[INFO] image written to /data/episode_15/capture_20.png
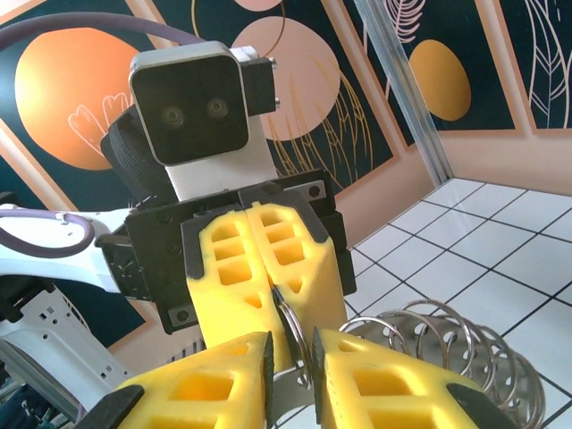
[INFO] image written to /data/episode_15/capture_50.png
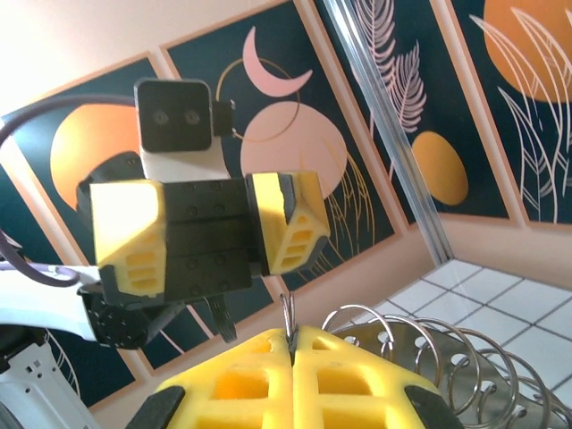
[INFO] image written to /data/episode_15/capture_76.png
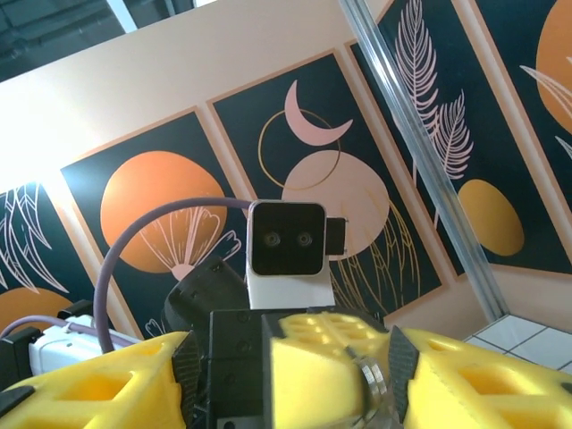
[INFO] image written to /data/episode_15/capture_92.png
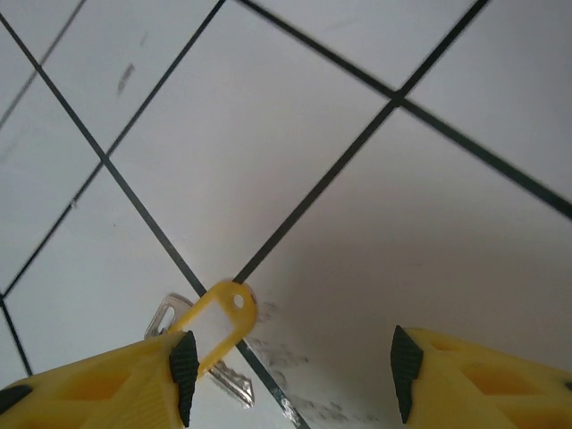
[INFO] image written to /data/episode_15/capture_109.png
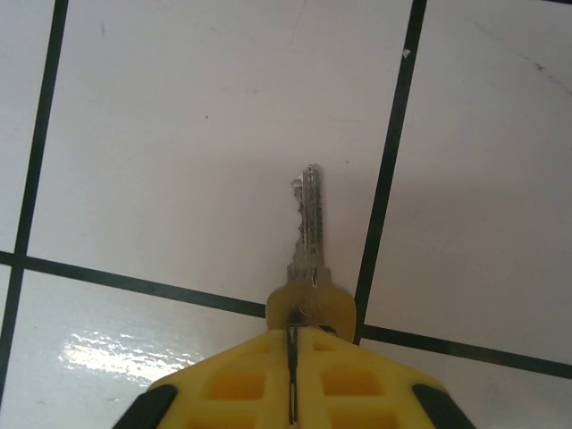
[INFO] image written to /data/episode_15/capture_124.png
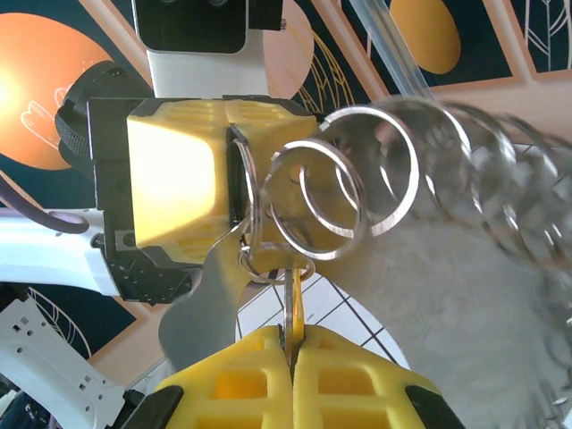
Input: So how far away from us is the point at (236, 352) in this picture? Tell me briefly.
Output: About 7.6 cm.
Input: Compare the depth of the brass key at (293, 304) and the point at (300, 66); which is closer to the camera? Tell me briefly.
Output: The brass key at (293, 304).
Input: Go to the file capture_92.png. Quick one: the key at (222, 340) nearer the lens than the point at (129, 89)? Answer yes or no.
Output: yes
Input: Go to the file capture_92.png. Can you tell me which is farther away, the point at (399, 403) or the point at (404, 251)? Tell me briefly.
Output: The point at (404, 251).
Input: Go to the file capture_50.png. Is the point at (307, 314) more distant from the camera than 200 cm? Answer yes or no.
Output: no
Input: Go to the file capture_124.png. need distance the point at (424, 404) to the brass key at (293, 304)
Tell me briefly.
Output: Straight line: 3.6 cm.
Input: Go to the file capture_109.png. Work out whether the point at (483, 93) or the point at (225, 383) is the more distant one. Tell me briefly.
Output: I think the point at (483, 93).
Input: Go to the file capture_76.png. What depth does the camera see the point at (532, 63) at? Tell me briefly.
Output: The camera is 51.0 cm from the point at (532, 63).
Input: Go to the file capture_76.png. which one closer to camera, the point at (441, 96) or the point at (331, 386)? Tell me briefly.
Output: It looks like the point at (331, 386) is nearer.
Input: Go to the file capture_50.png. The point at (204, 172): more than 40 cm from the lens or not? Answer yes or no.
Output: no
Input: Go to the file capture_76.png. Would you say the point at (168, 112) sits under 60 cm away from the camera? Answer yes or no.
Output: no
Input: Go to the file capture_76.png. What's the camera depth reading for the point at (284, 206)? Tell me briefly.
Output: 19.6 cm from the camera.
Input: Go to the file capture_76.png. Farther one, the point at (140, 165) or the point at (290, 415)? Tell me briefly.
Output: The point at (140, 165) is the farther one.
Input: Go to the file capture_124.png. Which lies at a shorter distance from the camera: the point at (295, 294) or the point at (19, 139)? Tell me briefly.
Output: The point at (295, 294) is closer to the camera.
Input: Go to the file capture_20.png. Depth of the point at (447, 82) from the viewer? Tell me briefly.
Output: The point at (447, 82) sits about 72.0 cm away.
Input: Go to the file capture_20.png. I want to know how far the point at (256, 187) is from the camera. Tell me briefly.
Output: I'd estimate 16.4 cm.
